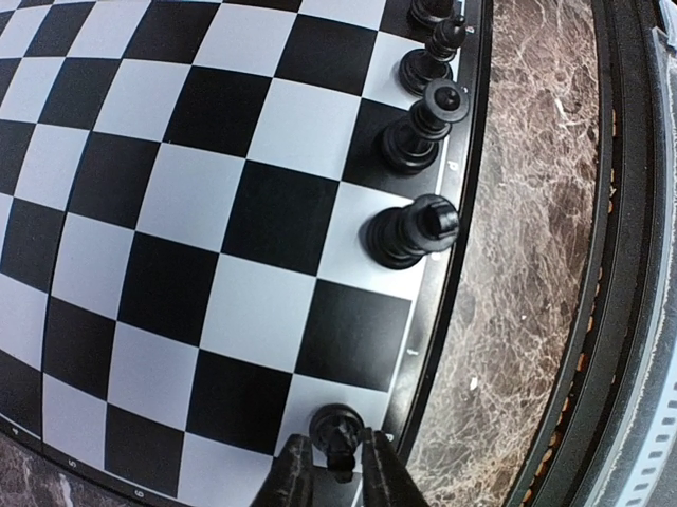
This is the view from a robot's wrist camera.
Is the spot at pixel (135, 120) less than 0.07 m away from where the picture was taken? No.
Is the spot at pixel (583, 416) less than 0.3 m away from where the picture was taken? Yes.
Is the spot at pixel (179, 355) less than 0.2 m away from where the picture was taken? Yes.
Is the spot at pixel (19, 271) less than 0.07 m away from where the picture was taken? No.
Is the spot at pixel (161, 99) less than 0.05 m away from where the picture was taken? No.
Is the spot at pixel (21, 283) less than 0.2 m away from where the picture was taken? Yes.
